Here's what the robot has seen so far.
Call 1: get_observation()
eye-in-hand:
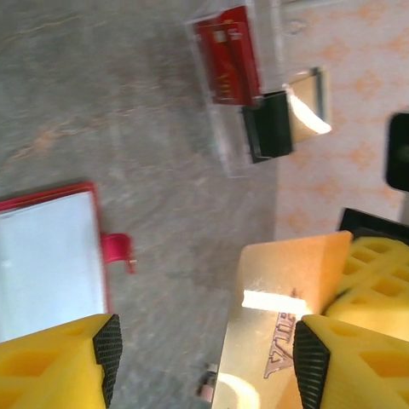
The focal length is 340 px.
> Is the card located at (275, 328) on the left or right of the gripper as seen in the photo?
right
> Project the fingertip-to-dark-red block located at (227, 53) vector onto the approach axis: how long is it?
11.9 in
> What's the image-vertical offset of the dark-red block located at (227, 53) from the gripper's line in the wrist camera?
2.5 in up
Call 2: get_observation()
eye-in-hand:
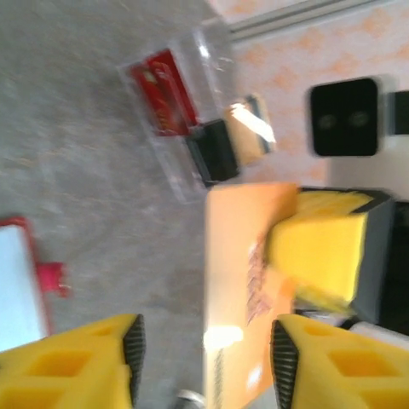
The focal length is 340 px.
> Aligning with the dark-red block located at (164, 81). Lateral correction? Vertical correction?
1.9 in to the left, 1.4 in up
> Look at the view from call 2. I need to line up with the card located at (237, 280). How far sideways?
0.4 in to the right
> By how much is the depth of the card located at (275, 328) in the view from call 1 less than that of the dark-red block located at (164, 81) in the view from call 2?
10.1 in
